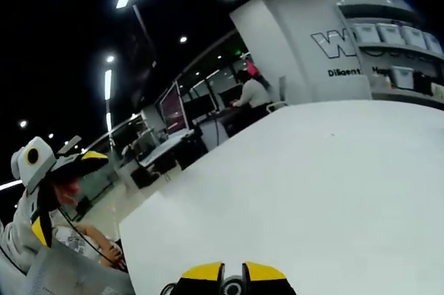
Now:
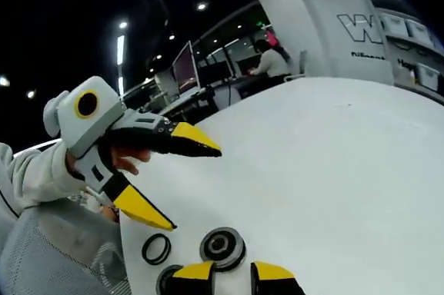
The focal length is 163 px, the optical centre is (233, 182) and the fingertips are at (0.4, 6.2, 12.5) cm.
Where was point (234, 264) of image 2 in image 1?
out of view
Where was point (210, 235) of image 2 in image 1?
[223, 283]
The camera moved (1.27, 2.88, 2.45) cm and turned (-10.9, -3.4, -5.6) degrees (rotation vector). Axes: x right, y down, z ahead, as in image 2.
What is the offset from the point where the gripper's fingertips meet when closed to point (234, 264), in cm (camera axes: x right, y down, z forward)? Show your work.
Match in image 1: out of view, so can't triangulate
Depth by eye: about 12.9 cm
Right of the camera: about 0.0 cm
Down from the camera: about 7.1 cm
Offset = (right, down, depth) - fingertips = (0.0, 7.1, 12.9) - (0.4, 6.2, 12.5) = (-0.4, 0.9, 0.4) cm
Between the fingers? yes
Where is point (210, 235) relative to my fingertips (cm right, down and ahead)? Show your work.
Match in image 1: (223, 283)
Lens distortion: too large to triangulate
Depth by eye: about 15.2 cm
Right of the camera: about -2.3 cm
Down from the camera: about 5.2 cm
Offset = (right, down, depth) - fingertips = (-2.3, 5.2, 15.2) - (0.4, 6.2, 12.5) = (-2.7, -1.0, 2.7) cm
Between the fingers? no
